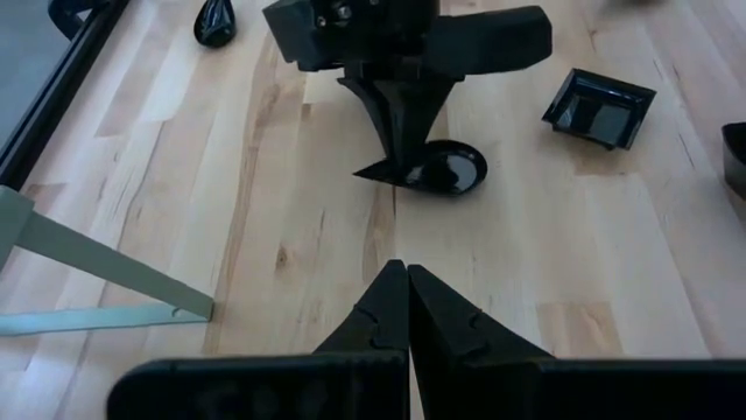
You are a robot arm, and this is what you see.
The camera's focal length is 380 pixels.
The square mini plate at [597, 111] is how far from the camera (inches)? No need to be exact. Approximately 11 in.
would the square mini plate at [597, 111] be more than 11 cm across Nope.
